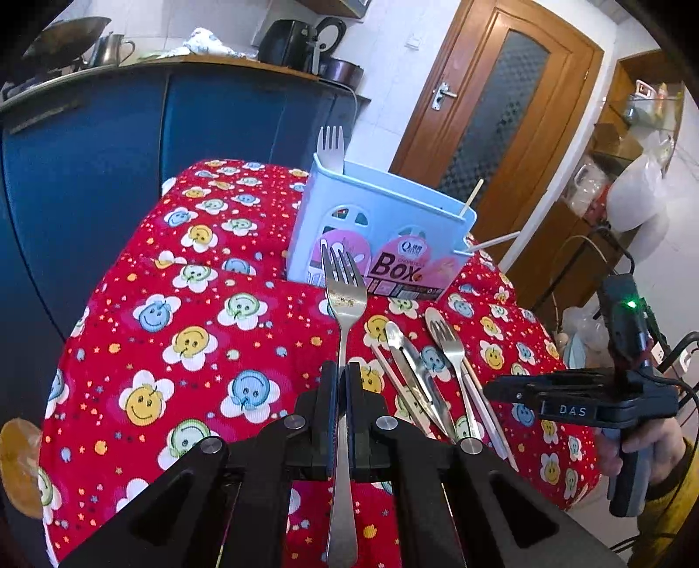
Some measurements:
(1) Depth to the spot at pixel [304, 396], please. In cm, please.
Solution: Around 9.3 cm.
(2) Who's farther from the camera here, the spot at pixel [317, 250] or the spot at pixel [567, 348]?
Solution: The spot at pixel [567, 348] is the farther one.
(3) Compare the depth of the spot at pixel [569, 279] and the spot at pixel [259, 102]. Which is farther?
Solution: The spot at pixel [569, 279] is farther.
